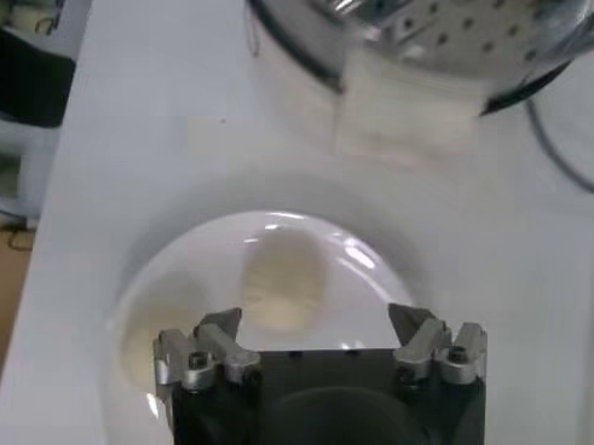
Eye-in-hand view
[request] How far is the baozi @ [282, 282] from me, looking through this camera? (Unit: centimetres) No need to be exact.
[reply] About 40 centimeters.
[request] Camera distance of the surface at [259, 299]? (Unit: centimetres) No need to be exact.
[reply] About 39 centimeters.
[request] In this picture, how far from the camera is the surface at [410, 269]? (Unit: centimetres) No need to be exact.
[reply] About 41 centimeters.
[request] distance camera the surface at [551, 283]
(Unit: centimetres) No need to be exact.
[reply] About 42 centimeters.
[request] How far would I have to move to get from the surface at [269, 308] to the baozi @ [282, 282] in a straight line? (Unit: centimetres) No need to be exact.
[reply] About 3 centimeters.
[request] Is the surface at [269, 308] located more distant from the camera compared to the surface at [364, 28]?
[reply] Yes.
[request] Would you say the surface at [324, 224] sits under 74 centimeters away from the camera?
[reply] Yes.
